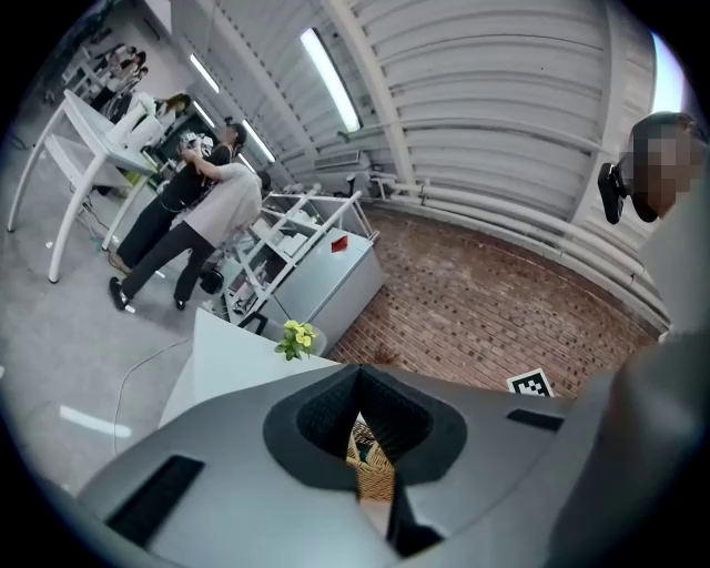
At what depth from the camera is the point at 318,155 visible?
9.234ft

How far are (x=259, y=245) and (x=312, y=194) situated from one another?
1.038 meters

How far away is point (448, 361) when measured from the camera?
46.60 inches

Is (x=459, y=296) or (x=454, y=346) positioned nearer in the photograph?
(x=454, y=346)

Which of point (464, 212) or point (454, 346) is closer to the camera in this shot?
point (454, 346)

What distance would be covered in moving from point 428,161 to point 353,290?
1817mm

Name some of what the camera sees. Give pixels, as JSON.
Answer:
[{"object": "box", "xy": [374, 467]}]

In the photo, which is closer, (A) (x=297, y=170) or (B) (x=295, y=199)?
(B) (x=295, y=199)

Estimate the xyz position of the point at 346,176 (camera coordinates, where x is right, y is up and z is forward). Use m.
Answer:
(-0.175, 1.685, 2.408)

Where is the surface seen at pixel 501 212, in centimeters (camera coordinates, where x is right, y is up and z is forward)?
(147.5, 72.3, 133.5)

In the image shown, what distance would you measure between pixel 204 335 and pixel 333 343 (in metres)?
1.310

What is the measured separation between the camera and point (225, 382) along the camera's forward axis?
0.828ft

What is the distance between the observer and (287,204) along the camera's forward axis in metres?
2.961

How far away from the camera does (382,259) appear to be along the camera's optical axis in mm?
1966

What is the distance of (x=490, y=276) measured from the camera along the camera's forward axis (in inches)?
53.35

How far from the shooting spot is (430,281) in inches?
62.56

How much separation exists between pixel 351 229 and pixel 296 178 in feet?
11.349

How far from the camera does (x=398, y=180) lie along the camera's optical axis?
200.8cm
